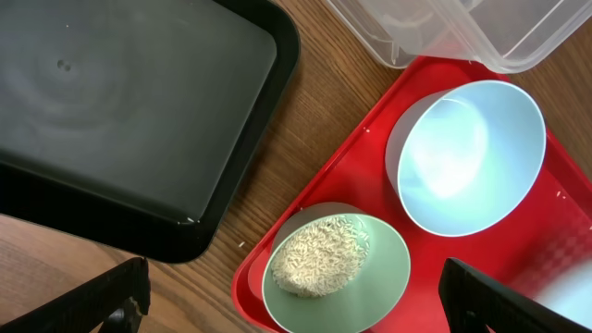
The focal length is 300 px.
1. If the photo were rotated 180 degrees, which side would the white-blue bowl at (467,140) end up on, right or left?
left
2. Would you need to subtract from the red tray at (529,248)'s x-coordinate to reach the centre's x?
yes
